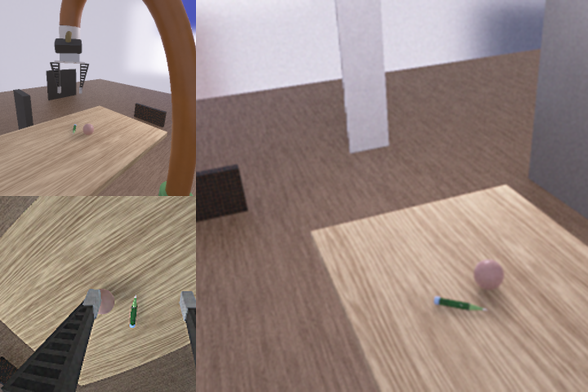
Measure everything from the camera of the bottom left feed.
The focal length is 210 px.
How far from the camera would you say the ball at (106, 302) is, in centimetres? Around 43 cm
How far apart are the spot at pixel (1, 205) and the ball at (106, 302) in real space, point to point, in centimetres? Around 121 cm
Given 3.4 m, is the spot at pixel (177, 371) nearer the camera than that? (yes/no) Yes
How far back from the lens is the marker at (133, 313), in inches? Around 19 in
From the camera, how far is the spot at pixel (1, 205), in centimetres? Around 124 cm
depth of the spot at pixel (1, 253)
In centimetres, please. Around 47 cm
